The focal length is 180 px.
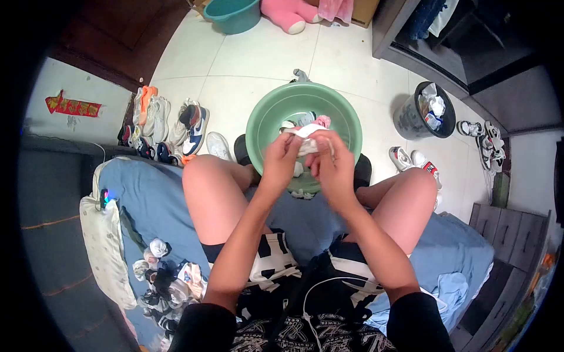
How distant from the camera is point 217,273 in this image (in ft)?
0.995

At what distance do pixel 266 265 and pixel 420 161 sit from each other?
3.072 feet

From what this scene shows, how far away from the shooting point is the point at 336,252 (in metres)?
0.434

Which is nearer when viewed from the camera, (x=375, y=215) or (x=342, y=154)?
(x=342, y=154)

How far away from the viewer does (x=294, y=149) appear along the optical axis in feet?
1.057

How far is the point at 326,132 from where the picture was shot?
28.6 centimetres

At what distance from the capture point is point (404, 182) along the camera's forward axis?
352 mm

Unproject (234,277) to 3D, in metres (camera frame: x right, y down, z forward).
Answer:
(-0.114, 0.183, 0.300)

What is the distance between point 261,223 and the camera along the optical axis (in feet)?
1.067

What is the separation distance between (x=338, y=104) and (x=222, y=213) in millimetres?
610

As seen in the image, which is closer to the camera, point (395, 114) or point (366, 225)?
point (366, 225)

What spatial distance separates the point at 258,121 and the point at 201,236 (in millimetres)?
509

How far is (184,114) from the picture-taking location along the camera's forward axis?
2.508 ft

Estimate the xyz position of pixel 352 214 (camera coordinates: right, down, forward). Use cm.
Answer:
(10.1, 5.6, 29.6)

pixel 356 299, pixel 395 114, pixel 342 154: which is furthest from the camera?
pixel 395 114

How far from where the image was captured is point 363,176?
2.593ft

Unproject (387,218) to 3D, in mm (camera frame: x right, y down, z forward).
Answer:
(206, 78, 353)

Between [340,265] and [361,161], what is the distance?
20.93 inches

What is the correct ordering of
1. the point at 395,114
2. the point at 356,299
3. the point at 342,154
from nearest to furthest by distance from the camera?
the point at 342,154 → the point at 356,299 → the point at 395,114

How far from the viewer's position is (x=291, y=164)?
1.053 feet

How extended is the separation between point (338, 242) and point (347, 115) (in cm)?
51.6

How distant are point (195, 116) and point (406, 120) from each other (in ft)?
3.459

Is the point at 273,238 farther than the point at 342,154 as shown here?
Yes
